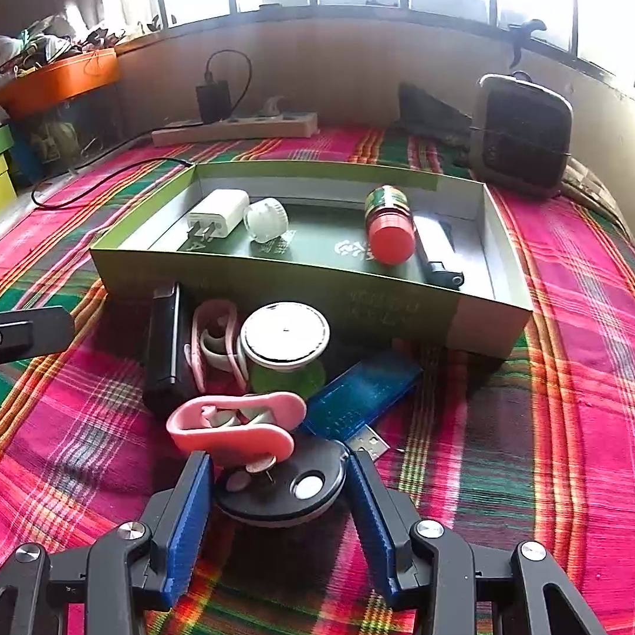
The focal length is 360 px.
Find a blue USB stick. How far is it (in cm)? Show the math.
Position in the image: (358, 395)
Endpoints: (341, 374), (377, 418)
Apparent size = √((377 − 341)² + (418 − 374)²) = 57 px
Physical size ≈ 2.3 cm
Depth = focal length × physical size ÷ apparent size = 360 × 2.3 ÷ 57 = 14.5 cm
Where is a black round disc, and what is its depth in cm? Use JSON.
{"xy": [287, 493], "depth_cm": 10.7}
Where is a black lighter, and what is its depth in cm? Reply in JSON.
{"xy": [438, 249], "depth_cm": 19.9}
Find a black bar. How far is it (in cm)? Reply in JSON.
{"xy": [164, 346], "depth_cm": 14.5}
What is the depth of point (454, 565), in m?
0.06
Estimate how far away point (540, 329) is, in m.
0.17
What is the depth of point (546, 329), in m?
0.17
